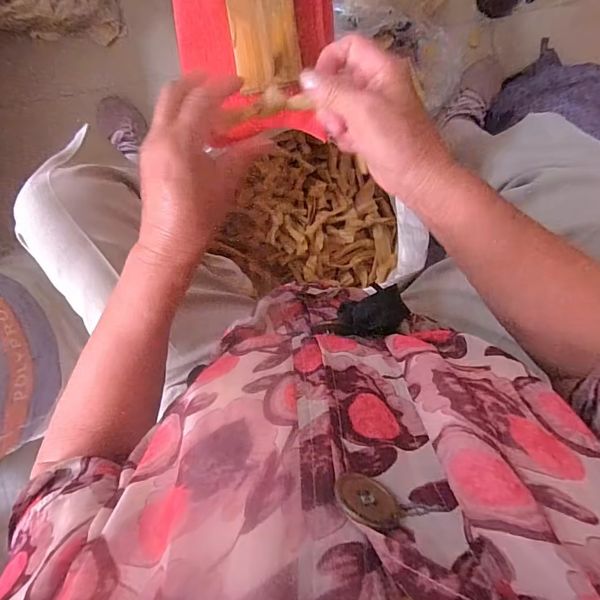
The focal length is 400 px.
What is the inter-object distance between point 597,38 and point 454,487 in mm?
1208

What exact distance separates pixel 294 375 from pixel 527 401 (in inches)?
5.33

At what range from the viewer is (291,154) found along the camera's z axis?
593 millimetres

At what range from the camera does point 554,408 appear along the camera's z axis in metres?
0.245

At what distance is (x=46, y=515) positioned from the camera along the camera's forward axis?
0.804 feet

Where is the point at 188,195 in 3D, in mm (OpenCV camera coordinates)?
(-78, -72, 261)

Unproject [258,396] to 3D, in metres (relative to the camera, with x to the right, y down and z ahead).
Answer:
(-0.027, 0.056, 0.241)

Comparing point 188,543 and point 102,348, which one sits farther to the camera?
point 102,348

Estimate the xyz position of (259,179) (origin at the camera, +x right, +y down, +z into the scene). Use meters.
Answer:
(-0.064, -0.182, 0.578)

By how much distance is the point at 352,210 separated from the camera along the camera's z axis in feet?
1.962

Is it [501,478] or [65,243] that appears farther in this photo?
[65,243]

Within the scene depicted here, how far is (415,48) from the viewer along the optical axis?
668mm

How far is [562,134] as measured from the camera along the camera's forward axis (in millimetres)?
521

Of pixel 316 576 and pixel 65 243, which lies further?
pixel 65 243

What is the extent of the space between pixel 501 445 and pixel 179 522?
0.160m

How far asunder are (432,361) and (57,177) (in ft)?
1.254

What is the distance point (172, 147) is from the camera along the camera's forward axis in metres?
0.247

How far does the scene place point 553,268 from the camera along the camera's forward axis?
295mm

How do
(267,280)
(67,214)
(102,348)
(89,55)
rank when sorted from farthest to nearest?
(89,55) > (267,280) > (67,214) > (102,348)

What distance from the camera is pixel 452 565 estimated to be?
168 mm

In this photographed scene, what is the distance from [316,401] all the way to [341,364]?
0.124ft

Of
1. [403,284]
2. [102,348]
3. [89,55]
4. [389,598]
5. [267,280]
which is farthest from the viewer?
[89,55]

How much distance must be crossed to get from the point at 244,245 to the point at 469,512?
49.3 cm
